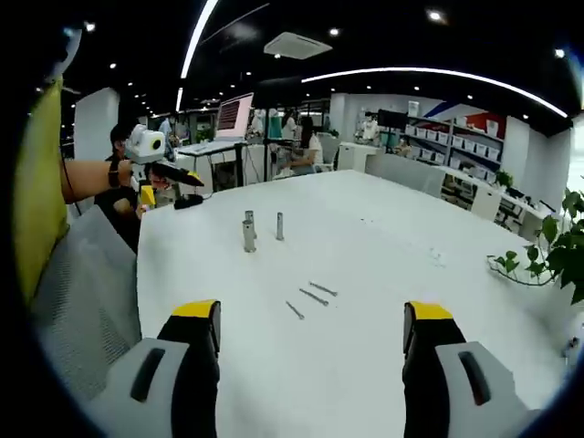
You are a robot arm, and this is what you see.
Find the depth of the point at 362,102. Round it.
4.71 metres

The metal pins at 248,234 — depth? Round it.
0.40 metres

Give me the direct distance from the metal pins at 248,234 to the cotter pins at 312,296. Round it.
0.19 metres

For this image, determine the depth of the point at 313,223. Round it.
0.55 metres

